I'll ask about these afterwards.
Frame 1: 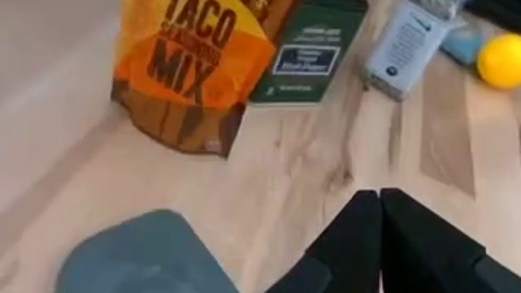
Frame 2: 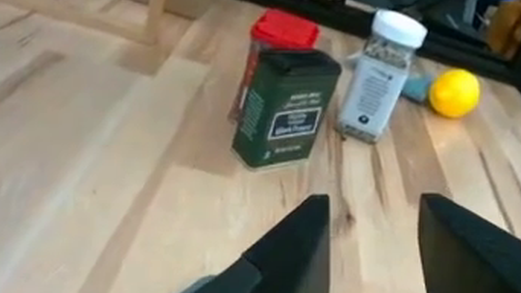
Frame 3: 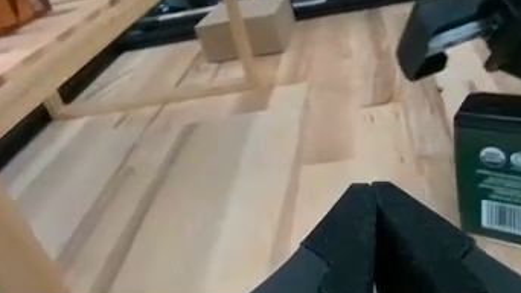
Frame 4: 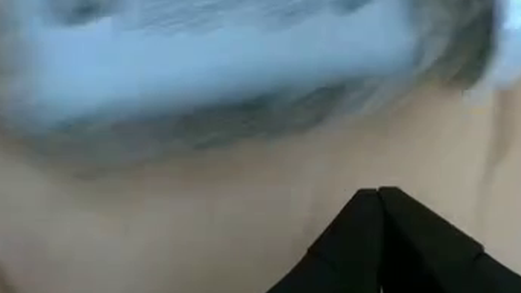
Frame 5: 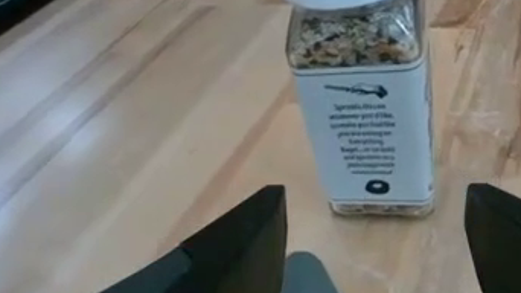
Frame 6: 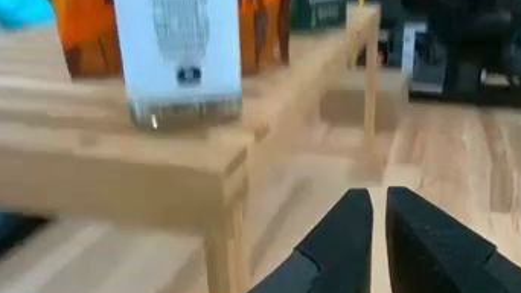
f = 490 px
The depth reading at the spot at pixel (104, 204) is 19 cm.
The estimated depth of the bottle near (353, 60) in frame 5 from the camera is 15 cm.
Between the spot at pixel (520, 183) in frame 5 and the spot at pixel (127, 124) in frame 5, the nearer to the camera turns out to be the spot at pixel (520, 183) in frame 5.
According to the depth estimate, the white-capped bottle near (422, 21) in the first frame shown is 35 cm from the camera.
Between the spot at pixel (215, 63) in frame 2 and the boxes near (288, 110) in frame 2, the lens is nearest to the boxes near (288, 110) in frame 2.
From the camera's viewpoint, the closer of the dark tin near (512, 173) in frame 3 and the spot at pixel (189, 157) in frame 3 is the dark tin near (512, 173) in frame 3.
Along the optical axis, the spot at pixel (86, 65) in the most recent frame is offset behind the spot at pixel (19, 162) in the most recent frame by 6 cm.
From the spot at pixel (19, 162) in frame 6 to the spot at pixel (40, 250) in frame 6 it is 28 cm.
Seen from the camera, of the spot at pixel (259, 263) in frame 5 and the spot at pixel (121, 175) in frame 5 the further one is the spot at pixel (121, 175) in frame 5.
